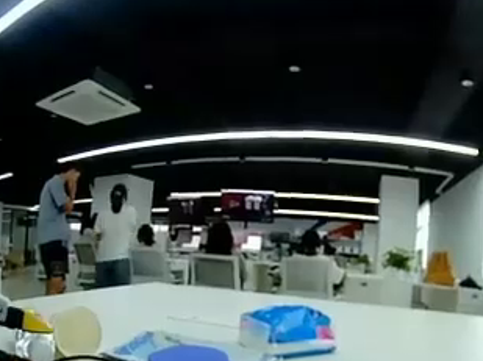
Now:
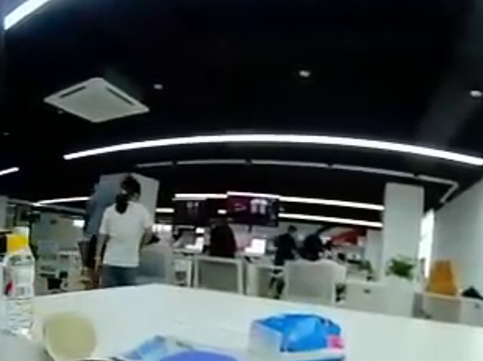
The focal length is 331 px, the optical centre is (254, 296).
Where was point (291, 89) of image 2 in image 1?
[282, 86]
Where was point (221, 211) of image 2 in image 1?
[216, 209]
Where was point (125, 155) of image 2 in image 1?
[120, 156]
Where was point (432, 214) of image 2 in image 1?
[427, 206]
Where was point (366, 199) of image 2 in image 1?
[362, 192]
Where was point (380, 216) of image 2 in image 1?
[376, 209]
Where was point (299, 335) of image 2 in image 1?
[287, 326]
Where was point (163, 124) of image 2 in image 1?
[155, 124]
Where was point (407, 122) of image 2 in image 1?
[400, 114]
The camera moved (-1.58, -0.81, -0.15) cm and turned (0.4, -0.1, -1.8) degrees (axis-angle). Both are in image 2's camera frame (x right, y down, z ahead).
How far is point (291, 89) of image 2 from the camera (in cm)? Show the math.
Same point in image 1: (282, 86)
Lens distortion: too large to triangulate
Estimated depth ≈ 311.0 cm
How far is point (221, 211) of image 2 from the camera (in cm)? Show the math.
Same point in image 1: (216, 209)
Lens distortion: small
Corrected for the turn = (216, 209) rotated by (-0.4, 0.1, 1.8) degrees = (219, 210)
Disparity in x = 219 - 221 = -2 px, too small to triangulate
Estimated depth ≈ 481.4 cm
